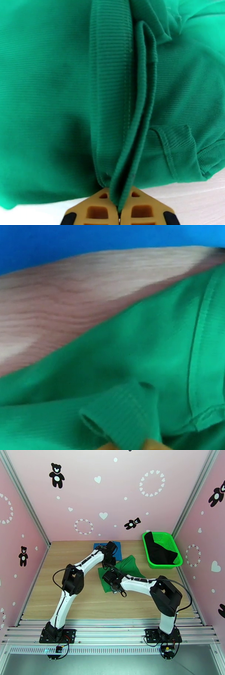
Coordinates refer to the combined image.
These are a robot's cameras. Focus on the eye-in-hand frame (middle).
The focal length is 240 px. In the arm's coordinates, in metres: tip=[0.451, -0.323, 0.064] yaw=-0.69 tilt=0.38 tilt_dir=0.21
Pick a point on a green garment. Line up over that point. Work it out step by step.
Green garment: pixel (195, 344)
Going straight down, the gripper lands at: (115, 400)
Offset right in the image ≈ 0.041 m
Offset up in the image ≈ 0.037 m
Image right, in the arm's axes = (cos(yaw), sin(yaw)) = (cos(-0.69), sin(-0.69)) = (0.771, -0.637)
Image up, in the arm's axes = (-sin(yaw), cos(yaw)) = (0.637, 0.771)
Move = offset right × image right + offset up × image up = 0.041 × (0.771, -0.637) + 0.037 × (0.637, 0.771) = (0.055, 0.002) m
Goal = tip + move = (0.451, -0.323) + (0.055, 0.002) = (0.506, -0.321) m
Distance to move = √(0.055² + 0.002²) = 0.055 m
Lined up before the move (within 0.02 m)? 0.055 ≥ 0.02, so no
